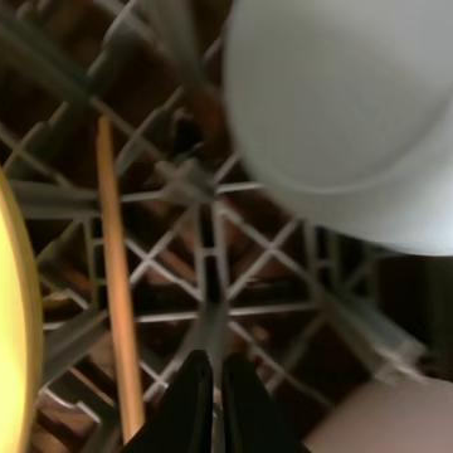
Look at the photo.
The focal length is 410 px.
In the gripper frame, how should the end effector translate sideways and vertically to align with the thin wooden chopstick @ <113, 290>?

Left 0.045 m and down 0.034 m

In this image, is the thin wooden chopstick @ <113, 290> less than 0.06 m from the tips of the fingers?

Nope

